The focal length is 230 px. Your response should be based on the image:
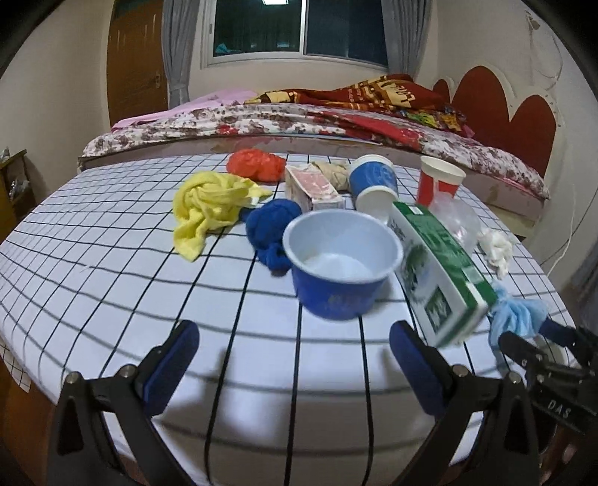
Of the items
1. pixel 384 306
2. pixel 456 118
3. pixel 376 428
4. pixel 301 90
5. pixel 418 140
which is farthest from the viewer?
pixel 301 90

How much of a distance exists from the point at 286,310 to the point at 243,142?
0.49 meters

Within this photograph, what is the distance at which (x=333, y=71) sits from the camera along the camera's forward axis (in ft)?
4.70

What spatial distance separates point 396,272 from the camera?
198mm

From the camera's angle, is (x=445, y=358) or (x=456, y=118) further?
(x=456, y=118)

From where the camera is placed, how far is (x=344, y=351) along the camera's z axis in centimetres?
14.0

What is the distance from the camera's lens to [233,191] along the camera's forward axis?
0.744 feet

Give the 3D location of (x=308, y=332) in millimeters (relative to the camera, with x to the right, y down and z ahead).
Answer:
(12, 53, 152)

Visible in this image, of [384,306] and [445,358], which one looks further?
[384,306]

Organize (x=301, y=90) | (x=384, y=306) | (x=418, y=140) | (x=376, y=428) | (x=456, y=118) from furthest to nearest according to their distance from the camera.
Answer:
1. (x=301, y=90)
2. (x=456, y=118)
3. (x=418, y=140)
4. (x=384, y=306)
5. (x=376, y=428)

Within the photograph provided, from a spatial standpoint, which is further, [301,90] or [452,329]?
[301,90]

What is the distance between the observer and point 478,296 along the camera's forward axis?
0.353 feet

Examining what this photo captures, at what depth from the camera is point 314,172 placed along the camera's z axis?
25.2cm

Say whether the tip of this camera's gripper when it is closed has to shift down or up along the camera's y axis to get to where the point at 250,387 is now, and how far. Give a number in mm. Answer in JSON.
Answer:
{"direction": "down", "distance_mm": 44}

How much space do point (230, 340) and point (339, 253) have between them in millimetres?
116

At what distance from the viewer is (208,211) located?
218 millimetres

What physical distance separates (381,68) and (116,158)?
2053mm

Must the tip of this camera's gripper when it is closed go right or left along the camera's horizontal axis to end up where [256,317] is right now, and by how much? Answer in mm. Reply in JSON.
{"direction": "left", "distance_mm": 25}

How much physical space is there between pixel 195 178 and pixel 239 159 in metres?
0.11

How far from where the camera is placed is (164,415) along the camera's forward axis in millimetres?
96

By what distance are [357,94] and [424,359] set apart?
1.65 metres

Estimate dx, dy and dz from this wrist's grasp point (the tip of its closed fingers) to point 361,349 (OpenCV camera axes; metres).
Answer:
(0.048, 0.029, 0.011)

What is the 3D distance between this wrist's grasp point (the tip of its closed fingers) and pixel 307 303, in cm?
3.2

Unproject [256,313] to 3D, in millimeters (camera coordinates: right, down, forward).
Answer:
(-26, 43, 163)

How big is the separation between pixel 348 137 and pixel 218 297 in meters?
0.51

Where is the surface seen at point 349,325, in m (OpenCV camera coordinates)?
(0.042, 0.051, 0.157)

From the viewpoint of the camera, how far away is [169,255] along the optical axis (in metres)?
0.21
